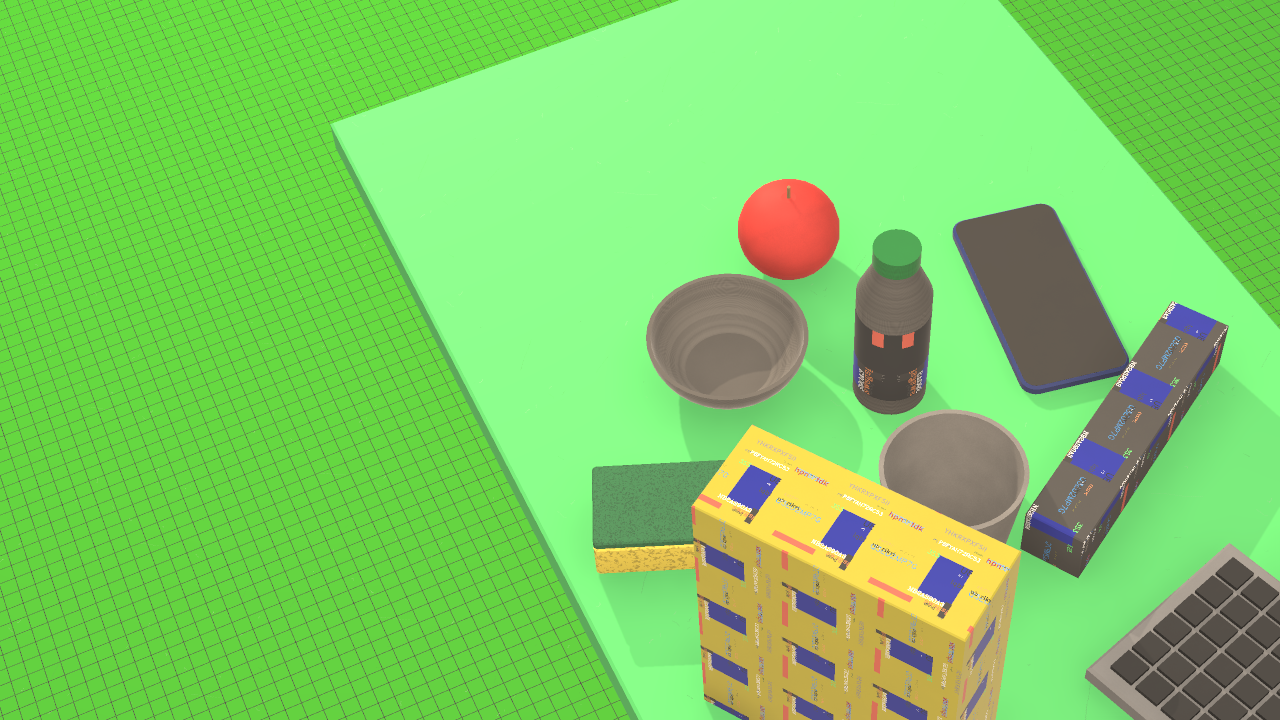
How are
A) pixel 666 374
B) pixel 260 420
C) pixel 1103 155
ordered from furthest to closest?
pixel 260 420 > pixel 1103 155 > pixel 666 374

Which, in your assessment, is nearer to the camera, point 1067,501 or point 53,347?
point 1067,501

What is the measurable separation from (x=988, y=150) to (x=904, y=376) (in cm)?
25.0

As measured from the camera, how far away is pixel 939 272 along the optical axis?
4.774ft

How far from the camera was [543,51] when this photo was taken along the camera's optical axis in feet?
5.297

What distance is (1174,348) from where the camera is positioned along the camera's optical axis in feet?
4.435

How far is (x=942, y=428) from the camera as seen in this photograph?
1261 millimetres

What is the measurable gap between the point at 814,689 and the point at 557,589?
1079 mm

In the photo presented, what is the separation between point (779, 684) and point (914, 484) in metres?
0.172

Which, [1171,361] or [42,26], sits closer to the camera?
[1171,361]

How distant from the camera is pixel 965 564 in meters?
1.066

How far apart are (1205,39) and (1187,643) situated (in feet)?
5.250

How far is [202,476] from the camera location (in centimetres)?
234.7

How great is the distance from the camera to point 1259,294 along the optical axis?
2.422 meters

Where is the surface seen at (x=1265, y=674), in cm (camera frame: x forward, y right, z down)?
(122.9, 36.5, 18.3)

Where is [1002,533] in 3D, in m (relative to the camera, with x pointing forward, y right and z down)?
(1.225, 0.211, 0.101)

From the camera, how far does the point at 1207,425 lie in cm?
136.2
